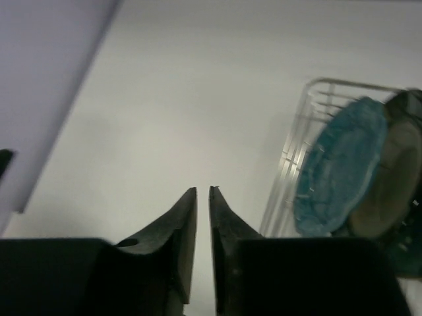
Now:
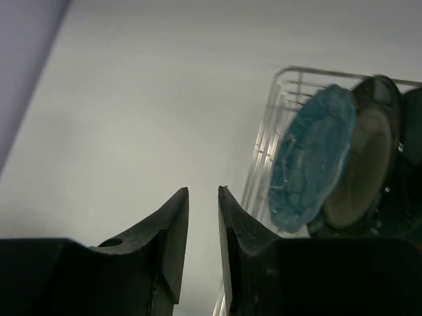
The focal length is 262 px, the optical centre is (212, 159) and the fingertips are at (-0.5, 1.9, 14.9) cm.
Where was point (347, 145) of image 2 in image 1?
[375, 156]
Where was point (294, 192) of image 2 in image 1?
[320, 202]
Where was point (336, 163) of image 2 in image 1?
[364, 174]
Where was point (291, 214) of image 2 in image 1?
[315, 223]
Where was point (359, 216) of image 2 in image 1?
[386, 228]
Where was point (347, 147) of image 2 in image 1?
[376, 159]
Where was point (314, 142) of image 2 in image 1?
[343, 153]
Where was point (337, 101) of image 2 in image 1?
[368, 113]
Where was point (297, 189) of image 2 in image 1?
[323, 199]
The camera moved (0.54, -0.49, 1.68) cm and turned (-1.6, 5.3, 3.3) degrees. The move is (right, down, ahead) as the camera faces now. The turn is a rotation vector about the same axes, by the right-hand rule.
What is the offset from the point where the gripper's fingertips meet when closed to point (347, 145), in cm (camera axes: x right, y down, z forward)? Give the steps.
In image 1: (375, 156)
Lens distortion: small
Corrected for the turn = (375, 156) rotated by (1.6, -5.3, -3.3) degrees = (343, 141)
Shift in x = 343 − 347 = -4 px, too small to triangulate
Estimated depth ≈ 26.0 cm
Right of the camera = (x − centre x) × depth ÷ focal length = (347 − 212) × 26.0 ÷ 262 = 13.4 cm
Down from the camera = (y − centre y) × depth ÷ focal length = (145 − 159) × 26.0 ÷ 262 = -1.4 cm
Offset = (right, down, depth) − fingertips = (13.4, -1.4, 26.0) − (-0.5, 1.9, 14.9) = (13.9, -3.3, 11.1) cm
Between the fingers? no
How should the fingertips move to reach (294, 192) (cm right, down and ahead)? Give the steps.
In image 1: (320, 202)
Lens distortion: small
Corrected for the turn = (320, 202) rotated by (1.6, -5.3, -3.3) degrees = (294, 188)
Shift in y = 188 − 192 = -4 px, too small to triangulate
Estimated depth ≈ 36.9 cm
Right of the camera = (x − centre x) × depth ÷ focal length = (294 − 212) × 36.9 ÷ 262 = 11.5 cm
Down from the camera = (y − centre y) × depth ÷ focal length = (192 − 159) × 36.9 ÷ 262 = 4.6 cm
Offset = (right, down, depth) − fingertips = (11.5, 4.6, 36.9) − (-0.5, 1.9, 14.9) = (12.0, 2.7, 22.0) cm
Between the fingers? no
